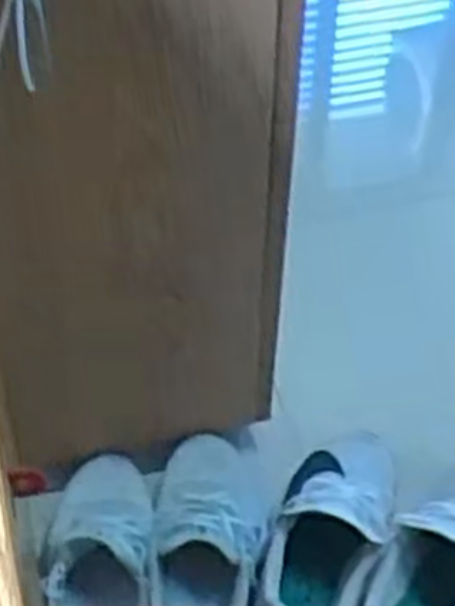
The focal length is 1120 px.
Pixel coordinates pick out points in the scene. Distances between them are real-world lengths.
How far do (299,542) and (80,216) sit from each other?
0.33m

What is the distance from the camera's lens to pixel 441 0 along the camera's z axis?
8.093 feet

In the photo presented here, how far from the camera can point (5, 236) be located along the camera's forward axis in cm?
93.6

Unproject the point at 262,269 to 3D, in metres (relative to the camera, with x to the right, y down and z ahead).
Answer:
(0.032, -0.031, 1.062)

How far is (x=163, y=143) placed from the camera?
896 mm

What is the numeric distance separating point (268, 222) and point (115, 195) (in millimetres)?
180

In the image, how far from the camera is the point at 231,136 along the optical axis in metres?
0.93

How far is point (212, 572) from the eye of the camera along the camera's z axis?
95.2 cm

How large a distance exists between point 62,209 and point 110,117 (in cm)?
10.2

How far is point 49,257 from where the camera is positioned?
0.96 meters

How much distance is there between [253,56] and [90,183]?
162mm

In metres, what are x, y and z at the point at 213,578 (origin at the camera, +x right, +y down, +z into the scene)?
(-0.011, 0.238, 0.956)

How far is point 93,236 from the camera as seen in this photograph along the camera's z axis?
0.94 metres

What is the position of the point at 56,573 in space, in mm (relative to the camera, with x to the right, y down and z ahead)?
(-146, 232, 934)

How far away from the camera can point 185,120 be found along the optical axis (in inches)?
35.05

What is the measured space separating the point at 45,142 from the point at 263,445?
416 mm

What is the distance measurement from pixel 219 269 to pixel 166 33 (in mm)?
267

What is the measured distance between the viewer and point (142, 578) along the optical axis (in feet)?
3.18
